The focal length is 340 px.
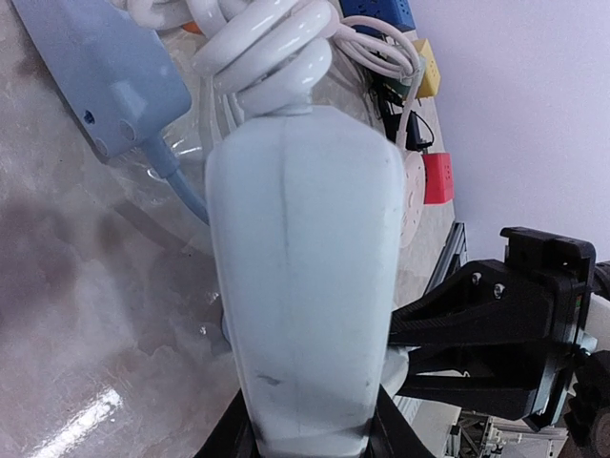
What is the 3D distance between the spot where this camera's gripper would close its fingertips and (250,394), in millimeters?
35

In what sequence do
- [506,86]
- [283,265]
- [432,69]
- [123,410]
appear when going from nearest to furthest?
1. [283,265]
2. [123,410]
3. [432,69]
4. [506,86]

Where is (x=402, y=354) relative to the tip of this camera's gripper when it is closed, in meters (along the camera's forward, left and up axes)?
(0.038, -0.040, -0.002)

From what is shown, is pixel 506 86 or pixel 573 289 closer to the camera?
pixel 573 289

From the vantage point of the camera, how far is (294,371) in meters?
0.063

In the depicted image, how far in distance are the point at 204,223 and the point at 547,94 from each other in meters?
0.669

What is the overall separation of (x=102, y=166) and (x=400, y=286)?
36.0 cm

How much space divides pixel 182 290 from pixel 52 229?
0.074 m

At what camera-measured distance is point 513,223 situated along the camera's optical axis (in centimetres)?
67.0

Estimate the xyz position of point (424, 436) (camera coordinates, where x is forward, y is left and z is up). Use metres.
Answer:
(0.547, -0.233, -0.404)

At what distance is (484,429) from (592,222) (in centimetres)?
330.6

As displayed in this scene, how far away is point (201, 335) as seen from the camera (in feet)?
0.566

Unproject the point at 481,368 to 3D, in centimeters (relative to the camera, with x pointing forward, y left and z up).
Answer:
(14.6, -9.0, -7.1)

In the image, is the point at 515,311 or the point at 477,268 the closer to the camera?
the point at 515,311

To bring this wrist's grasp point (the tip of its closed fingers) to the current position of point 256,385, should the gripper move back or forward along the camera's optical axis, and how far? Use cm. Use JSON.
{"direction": "back", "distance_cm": 3.0}

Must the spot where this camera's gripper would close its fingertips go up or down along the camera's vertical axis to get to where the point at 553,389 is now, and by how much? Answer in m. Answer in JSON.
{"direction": "down", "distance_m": 0.027}

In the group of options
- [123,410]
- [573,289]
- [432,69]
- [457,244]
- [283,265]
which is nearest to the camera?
[283,265]

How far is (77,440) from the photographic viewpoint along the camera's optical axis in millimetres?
108

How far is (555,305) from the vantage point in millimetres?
109

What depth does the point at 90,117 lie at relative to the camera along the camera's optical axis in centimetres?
11.2

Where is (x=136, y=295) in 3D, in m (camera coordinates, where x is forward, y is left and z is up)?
(0.143, 0.079, -0.031)

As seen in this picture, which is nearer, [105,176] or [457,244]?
[105,176]

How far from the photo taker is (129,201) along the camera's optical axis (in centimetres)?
14.1

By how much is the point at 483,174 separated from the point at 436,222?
22.0 cm

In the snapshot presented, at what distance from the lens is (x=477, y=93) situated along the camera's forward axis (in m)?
0.576

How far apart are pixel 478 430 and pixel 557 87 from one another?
143.73 inches

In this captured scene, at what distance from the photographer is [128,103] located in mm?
101
